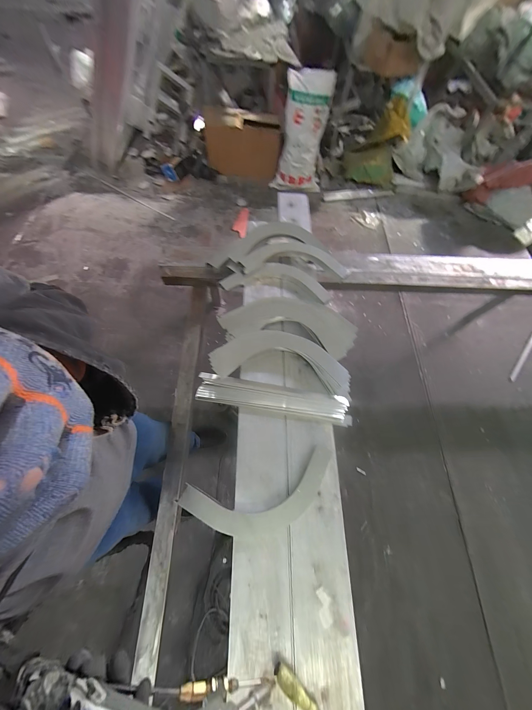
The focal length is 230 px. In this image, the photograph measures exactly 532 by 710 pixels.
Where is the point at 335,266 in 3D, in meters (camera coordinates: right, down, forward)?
(0.277, -0.353, 0.937)

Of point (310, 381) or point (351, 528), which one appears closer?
point (310, 381)

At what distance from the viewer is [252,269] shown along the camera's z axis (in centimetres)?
94.8

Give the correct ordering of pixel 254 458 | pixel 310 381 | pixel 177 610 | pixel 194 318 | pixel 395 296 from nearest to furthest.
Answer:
1. pixel 254 458
2. pixel 310 381
3. pixel 177 610
4. pixel 194 318
5. pixel 395 296

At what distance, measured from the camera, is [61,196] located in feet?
6.292

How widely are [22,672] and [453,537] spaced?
1554 mm

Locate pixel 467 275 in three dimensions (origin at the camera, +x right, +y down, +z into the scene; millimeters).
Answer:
(943, -375, 1098)

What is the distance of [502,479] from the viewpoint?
4.225 ft

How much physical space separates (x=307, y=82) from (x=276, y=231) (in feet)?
5.254

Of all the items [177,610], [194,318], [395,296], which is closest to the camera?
[177,610]

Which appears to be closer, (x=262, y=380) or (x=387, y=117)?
(x=262, y=380)

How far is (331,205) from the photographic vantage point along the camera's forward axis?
2135 mm

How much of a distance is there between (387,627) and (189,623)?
2.893 feet

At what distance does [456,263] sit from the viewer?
1103 millimetres

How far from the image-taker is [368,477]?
4.205 ft

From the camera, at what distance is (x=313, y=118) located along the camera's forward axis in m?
1.711

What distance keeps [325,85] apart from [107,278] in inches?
83.77

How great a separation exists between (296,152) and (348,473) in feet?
7.563

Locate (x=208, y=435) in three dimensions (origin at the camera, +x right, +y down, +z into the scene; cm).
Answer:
(-30.7, 43.1, 125.6)

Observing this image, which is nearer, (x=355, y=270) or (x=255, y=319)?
(x=255, y=319)

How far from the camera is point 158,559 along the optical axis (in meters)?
0.674

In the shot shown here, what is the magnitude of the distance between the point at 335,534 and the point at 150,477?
0.704 metres

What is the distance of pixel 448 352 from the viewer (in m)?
1.604
